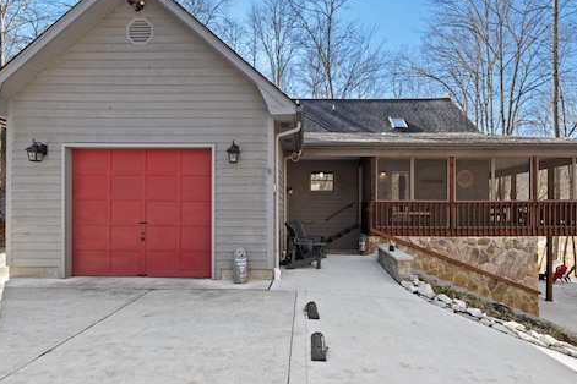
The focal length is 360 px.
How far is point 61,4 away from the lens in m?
14.0

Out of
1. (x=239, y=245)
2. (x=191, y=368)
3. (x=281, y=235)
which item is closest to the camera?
(x=191, y=368)

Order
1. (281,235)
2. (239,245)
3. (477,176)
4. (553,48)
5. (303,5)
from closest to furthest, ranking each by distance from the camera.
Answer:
(239,245) < (281,235) < (477,176) < (553,48) < (303,5)

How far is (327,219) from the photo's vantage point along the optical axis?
12.3m

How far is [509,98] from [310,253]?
57.2ft

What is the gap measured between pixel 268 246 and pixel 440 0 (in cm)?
1909

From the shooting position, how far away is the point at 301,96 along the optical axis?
2120 cm

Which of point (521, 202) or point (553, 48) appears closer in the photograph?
point (521, 202)

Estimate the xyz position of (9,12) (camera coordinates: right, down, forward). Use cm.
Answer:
(-1049, -673, 1425)

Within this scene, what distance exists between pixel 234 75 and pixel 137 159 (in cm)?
229

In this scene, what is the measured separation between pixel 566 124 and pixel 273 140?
2084cm

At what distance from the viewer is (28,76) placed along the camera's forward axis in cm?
634

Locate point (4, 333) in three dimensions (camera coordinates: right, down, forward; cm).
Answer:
(-303, 152, 390)

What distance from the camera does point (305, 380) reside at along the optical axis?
109 inches

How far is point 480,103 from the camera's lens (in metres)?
20.4

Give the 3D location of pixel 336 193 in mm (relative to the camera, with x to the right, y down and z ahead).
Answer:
(1667, 79, 12399)

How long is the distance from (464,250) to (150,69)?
8572mm

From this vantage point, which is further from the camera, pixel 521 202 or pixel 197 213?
pixel 521 202

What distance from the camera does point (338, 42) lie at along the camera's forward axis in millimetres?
20752

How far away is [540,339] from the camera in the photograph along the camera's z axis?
532cm

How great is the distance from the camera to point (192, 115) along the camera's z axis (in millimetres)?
6382

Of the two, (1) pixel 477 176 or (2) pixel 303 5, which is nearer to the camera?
(1) pixel 477 176

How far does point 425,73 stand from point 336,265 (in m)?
16.6
